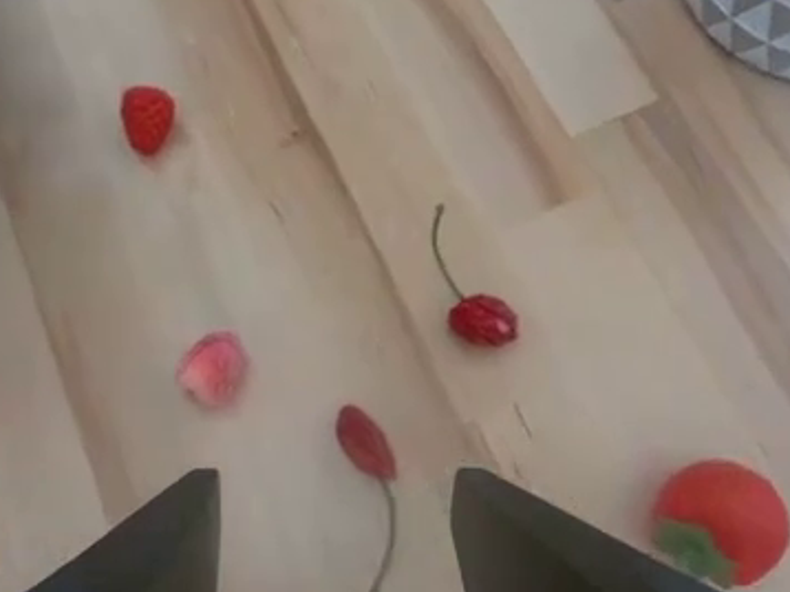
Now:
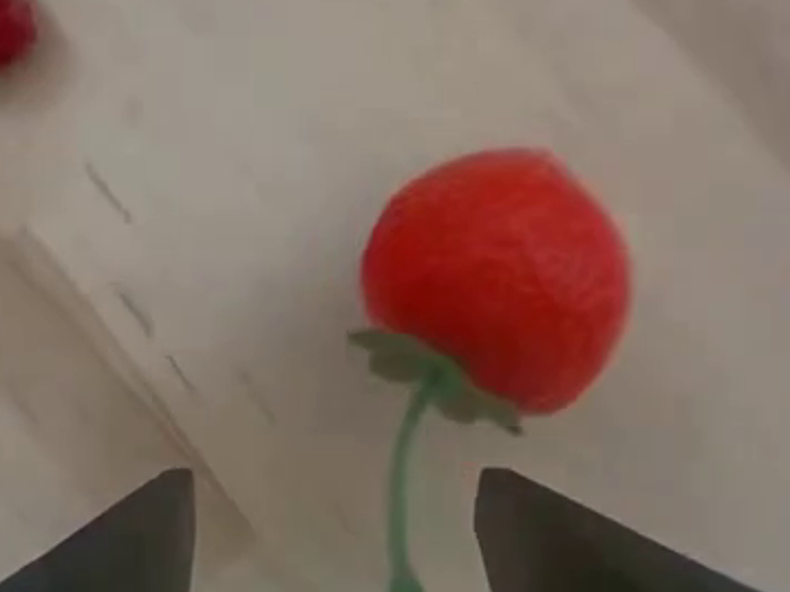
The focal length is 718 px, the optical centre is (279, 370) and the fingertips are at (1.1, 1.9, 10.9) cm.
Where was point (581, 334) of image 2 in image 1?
[773, 549]
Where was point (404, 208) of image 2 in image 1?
[697, 474]
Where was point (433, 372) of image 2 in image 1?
[699, 546]
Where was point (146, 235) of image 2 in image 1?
[537, 446]
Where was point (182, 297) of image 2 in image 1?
[548, 477]
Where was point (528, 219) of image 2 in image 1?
[755, 497]
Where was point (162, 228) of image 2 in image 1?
[546, 446]
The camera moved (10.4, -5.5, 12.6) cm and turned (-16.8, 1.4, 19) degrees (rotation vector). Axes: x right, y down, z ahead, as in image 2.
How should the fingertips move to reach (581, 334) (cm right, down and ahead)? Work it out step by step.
Match in image 1: (773, 549)
Lens distortion: too large to triangulate
Depth by eye ≈ 9.4 cm
Right of the camera = (x − centre x) × depth ÷ focal length = (581 − 279) × 9.4 ÷ 718 = 4.0 cm
Down from the camera = (y − centre y) × depth ÷ focal length = (334 − 370) × 9.4 ÷ 718 = -0.5 cm
From the fingertips = (right, down, depth) − fingertips = (4.0, -0.5, 9.4) − (1.1, 1.9, 10.9) = (2.9, -2.4, -1.5) cm
Between the fingers? no
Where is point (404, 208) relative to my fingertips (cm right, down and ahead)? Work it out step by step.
Match in image 1: (697, 474)
Lens distortion: small
With the camera's turn undone = (697, 474) rotated by (16.8, -1.4, -19) degrees = (662, 124)
Shift in x = 662 − 404 = 258 px
Pixels from centre = 662 − 279 = 383 px
Depth = (focal length × move right − pixels from centre × move ahead) ÷ shift = (718 × 10.4 − 383 × 12.6) ÷ 258 = (7467.2 − 4825.8) ÷ 258 = 2641.4 ÷ 258 = 10.2 cm
Right of the camera = (x − centre x) × depth ÷ focal length = (404 − 279) × 10.2 ÷ 718 = 1.8 cm
Down from the camera = (y − centre y) × depth ÷ focal length = (208 − 370) × 10.2 ÷ 718 = -2.3 cm
From the fingertips = (right, down, depth) − fingertips = (1.8, -2.3, 10.2) − (1.1, 1.9, 10.9) = (0.7, -4.2, -0.7) cm
Between the fingers? no
